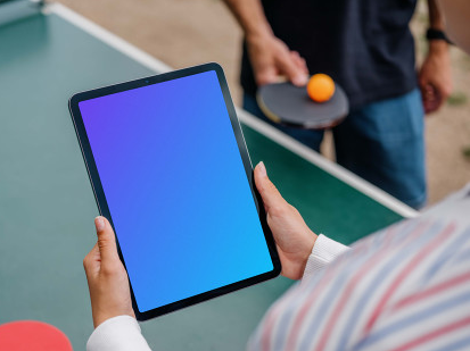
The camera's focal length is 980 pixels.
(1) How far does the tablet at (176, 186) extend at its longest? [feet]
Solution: 0.9 ft.
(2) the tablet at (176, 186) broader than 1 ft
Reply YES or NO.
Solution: NO.
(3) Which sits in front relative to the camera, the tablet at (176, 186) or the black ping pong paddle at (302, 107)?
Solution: The tablet.
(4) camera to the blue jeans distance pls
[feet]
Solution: 5.5 ft.
